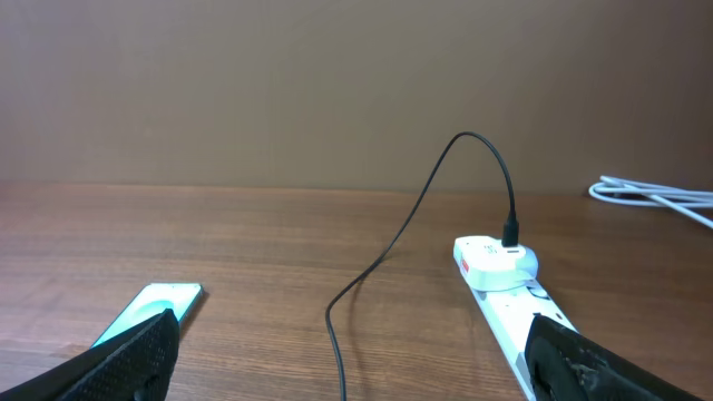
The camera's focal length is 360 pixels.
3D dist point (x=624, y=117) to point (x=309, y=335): 22.3 in
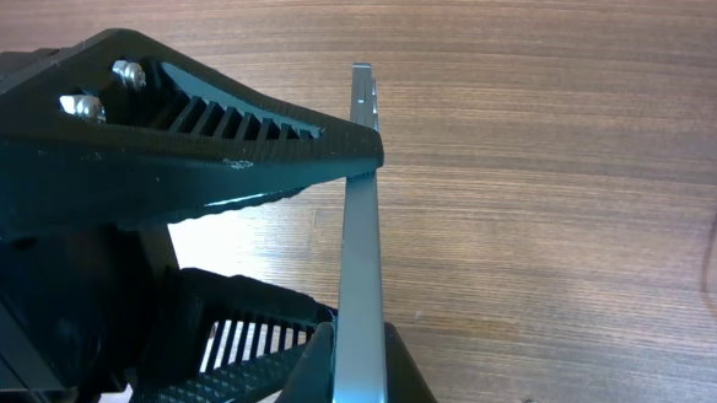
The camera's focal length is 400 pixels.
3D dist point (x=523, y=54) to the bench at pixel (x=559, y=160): 5.0 in
